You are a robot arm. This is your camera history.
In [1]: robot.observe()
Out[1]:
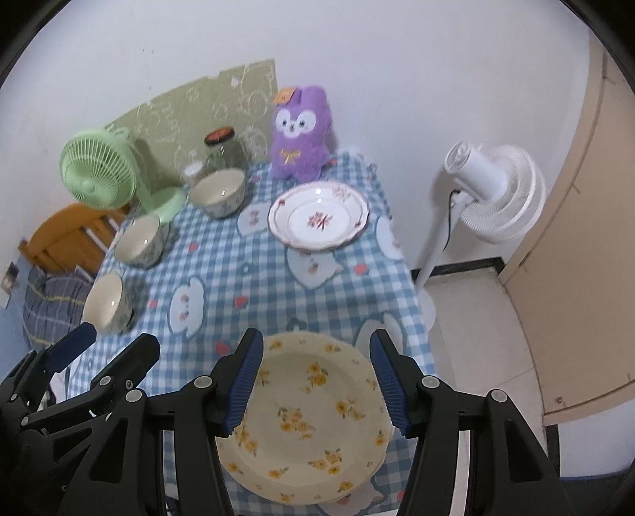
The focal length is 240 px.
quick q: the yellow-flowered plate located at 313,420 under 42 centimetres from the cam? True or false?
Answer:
true
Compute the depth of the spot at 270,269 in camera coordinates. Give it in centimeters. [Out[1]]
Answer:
roughly 39.2 centimetres
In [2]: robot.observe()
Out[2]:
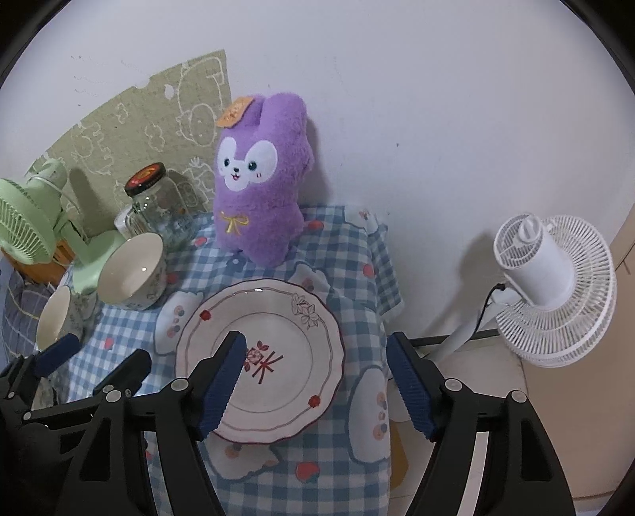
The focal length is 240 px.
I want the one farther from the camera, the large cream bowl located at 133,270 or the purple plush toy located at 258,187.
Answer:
the large cream bowl
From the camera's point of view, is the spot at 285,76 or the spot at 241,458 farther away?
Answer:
the spot at 285,76
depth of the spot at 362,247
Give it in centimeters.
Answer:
roughly 33.8 centimetres
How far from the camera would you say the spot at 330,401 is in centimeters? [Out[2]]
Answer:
roughly 19.0 centimetres
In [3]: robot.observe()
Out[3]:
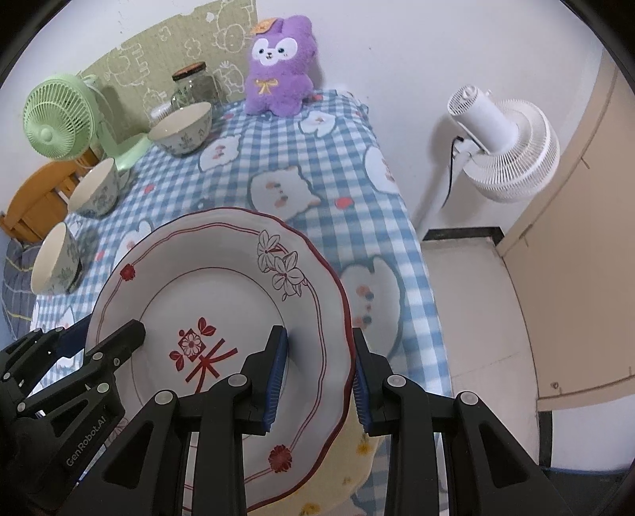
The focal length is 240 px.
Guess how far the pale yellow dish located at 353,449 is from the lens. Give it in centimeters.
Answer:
roughly 13.2 centimetres
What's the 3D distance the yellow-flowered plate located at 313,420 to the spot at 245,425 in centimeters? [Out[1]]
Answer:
roughly 8.0 centimetres
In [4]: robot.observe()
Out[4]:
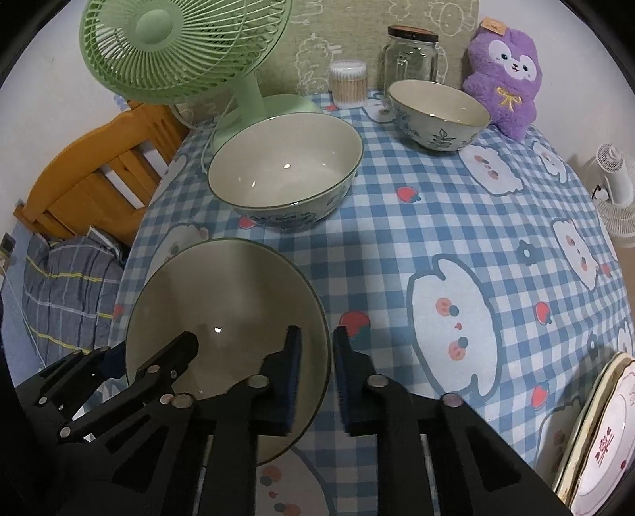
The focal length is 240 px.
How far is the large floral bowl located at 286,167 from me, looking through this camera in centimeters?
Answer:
roughly 22.0 centimetres
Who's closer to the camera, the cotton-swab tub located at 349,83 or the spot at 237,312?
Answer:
the spot at 237,312
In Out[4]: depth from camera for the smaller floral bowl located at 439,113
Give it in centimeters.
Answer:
roughly 23.9 centimetres
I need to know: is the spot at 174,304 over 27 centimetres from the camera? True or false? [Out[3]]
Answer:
false
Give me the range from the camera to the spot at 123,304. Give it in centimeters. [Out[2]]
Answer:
roughly 23.2 centimetres
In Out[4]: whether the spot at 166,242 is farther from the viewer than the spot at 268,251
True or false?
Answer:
true
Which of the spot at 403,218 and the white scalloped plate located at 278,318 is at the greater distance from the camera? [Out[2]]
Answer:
the spot at 403,218
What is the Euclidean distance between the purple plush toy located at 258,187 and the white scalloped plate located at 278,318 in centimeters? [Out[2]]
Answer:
roughly 14.9 centimetres
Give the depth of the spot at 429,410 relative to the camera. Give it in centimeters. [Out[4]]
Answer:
roughly 6.5 centimetres
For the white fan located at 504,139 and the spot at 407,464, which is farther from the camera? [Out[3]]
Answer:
the white fan located at 504,139
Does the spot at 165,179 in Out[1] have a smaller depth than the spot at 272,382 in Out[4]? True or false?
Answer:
false
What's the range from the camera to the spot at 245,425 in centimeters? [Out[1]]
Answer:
roughly 23.6 centimetres
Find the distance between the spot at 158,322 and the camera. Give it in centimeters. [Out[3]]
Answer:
roughly 13.7 centimetres
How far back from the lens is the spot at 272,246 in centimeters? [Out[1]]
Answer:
roughly 42.3 centimetres
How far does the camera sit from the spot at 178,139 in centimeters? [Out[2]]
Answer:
roughly 29.6 centimetres
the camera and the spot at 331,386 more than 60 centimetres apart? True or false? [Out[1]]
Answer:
false
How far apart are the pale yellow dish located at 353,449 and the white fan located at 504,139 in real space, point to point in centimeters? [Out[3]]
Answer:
roughly 59.0 centimetres
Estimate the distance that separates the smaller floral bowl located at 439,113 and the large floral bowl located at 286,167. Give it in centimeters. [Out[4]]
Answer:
roughly 21.7 centimetres
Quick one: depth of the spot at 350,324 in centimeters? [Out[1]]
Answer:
roughly 32.7 centimetres
